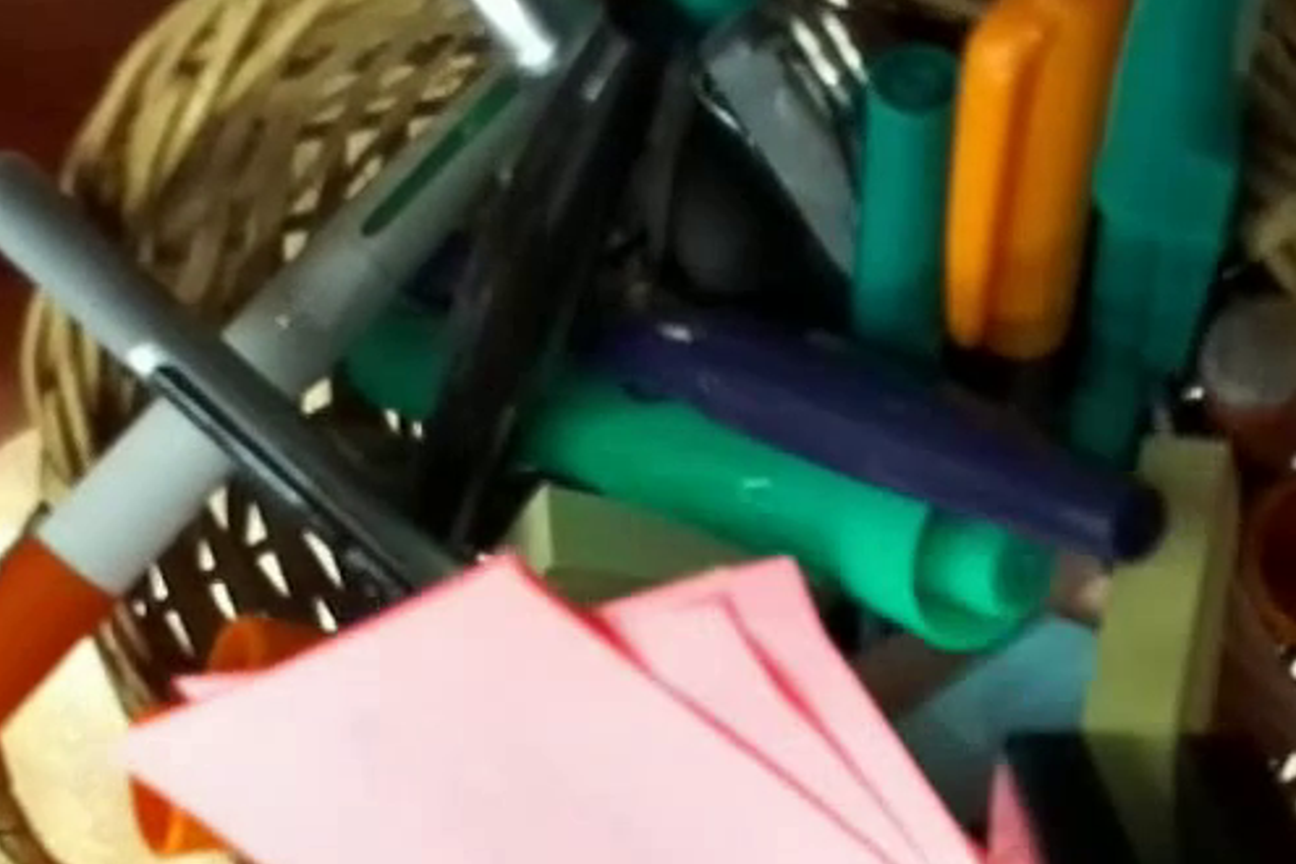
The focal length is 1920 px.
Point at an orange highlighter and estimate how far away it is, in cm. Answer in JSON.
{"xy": [1038, 61], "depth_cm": 14.0}
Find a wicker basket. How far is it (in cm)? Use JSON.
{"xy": [305, 61], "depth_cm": 19.8}
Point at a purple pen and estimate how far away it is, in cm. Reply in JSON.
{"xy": [757, 375], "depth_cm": 18.1}
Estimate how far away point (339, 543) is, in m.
0.221
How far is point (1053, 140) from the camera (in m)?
0.145
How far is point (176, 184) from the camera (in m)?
0.209
